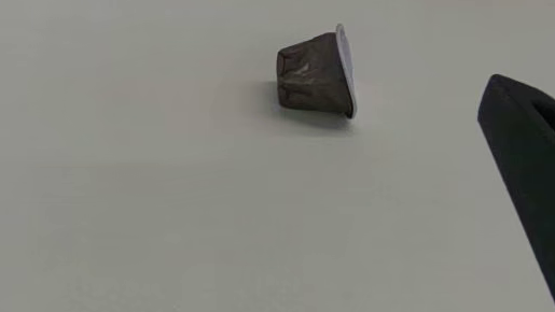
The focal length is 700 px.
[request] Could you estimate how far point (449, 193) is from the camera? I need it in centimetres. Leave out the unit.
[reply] 24.7
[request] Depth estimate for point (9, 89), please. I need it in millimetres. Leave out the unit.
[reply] 260
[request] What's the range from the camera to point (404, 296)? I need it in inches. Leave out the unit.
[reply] 8.5
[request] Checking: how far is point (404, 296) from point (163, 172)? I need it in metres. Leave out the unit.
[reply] 0.088
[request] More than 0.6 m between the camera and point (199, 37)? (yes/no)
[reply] no
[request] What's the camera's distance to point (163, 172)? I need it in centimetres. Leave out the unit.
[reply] 23.9
